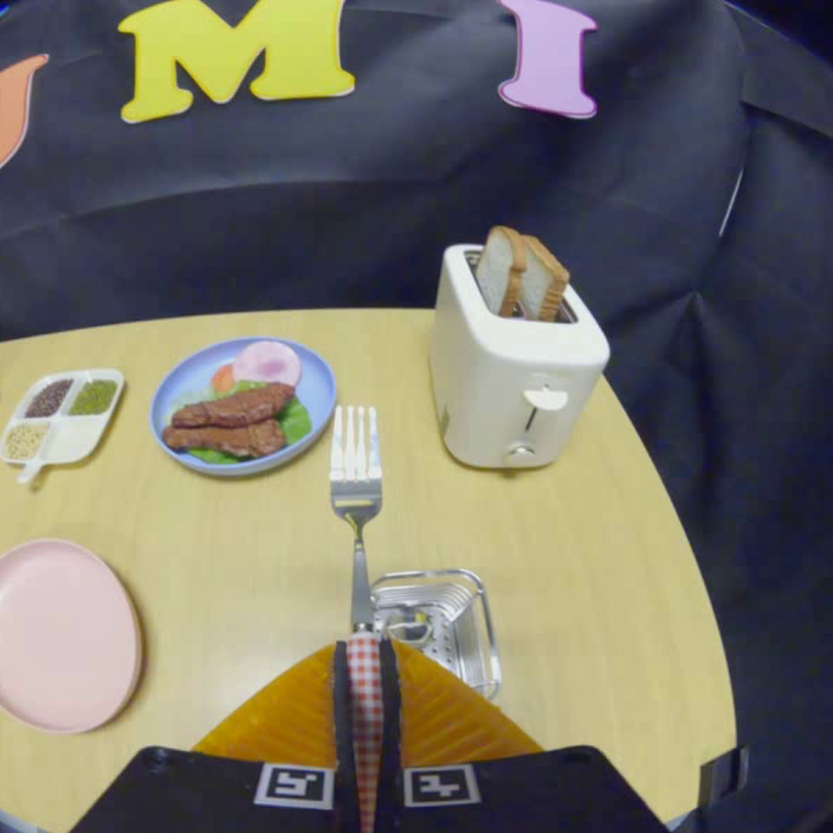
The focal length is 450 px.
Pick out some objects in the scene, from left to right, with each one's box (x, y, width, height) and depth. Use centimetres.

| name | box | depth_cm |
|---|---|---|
| blue plate | [150, 337, 186, 139] | 49.0 |
| brown meat piece | [162, 419, 125, 39] | 41.2 |
| brown meat piece | [171, 383, 123, 45] | 43.3 |
| metal tray | [371, 569, 130, 131] | 31.5 |
| white toaster | [430, 244, 179, 224] | 34.3 |
| bread slice | [476, 226, 52, 91] | 33.9 |
| bread slice | [519, 235, 50, 87] | 31.9 |

